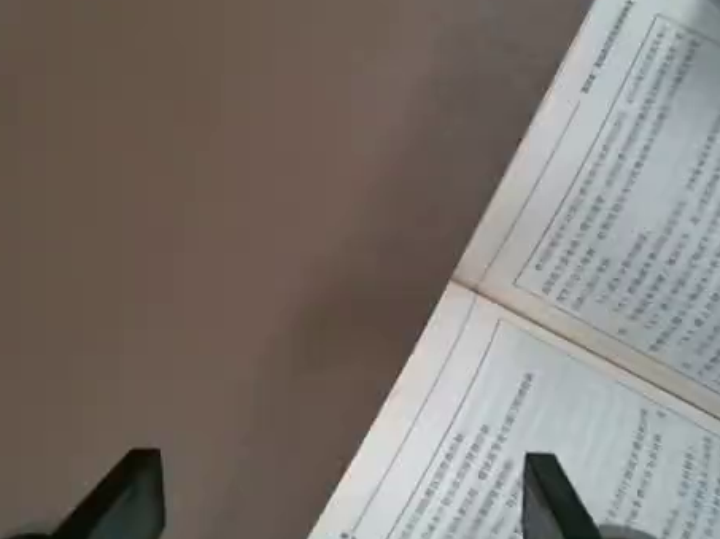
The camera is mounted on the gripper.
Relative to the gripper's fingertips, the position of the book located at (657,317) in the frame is higher.
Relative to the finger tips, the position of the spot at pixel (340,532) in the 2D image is lower.
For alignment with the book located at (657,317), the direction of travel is right.
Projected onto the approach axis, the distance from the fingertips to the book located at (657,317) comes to 0.089 m.
